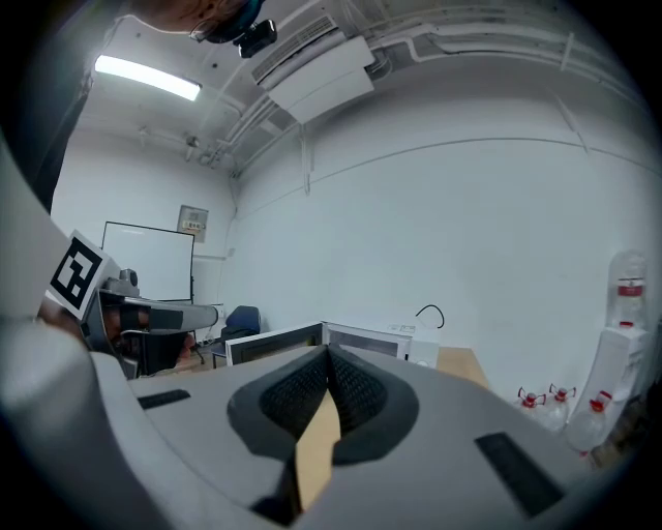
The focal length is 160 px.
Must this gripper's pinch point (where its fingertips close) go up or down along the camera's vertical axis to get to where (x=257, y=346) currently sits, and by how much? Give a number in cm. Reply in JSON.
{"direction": "down", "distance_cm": 17.4}

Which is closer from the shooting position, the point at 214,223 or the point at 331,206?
the point at 331,206

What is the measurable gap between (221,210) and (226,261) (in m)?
0.78

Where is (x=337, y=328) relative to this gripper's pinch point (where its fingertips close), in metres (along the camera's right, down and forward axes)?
(0.033, 0.177, 0.426)

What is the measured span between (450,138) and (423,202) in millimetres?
555

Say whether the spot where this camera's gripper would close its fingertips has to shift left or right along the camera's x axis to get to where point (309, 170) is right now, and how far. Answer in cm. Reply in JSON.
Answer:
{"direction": "left", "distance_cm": 19.4}

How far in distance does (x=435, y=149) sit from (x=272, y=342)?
1400 mm

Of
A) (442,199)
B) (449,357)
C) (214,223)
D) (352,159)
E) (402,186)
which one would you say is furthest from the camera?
(214,223)

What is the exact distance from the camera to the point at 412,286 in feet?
2.82

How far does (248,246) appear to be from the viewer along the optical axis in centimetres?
182.7

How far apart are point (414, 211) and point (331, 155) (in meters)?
0.93

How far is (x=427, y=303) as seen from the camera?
80.1 centimetres

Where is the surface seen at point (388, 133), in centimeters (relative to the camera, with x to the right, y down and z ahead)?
(46.5, -105.1, 98.8)

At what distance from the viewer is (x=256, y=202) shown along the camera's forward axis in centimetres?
185.3

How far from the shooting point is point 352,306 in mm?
1052

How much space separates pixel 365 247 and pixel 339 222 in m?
0.30

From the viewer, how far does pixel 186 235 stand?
1456 millimetres

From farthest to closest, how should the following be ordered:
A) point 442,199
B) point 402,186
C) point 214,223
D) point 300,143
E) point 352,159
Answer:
point 214,223, point 300,143, point 352,159, point 402,186, point 442,199

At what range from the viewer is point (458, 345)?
67.2 centimetres

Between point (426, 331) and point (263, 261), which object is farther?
point (263, 261)

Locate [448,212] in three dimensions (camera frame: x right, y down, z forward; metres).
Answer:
(0.694, -0.304, 0.765)

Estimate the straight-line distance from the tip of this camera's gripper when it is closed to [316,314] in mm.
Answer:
1158

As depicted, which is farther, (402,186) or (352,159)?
(352,159)

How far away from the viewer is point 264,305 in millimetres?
1569

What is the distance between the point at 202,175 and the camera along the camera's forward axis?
1.73m

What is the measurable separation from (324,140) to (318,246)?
1124 mm

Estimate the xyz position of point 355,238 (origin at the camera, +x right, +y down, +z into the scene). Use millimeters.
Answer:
(176, -181, 1083)
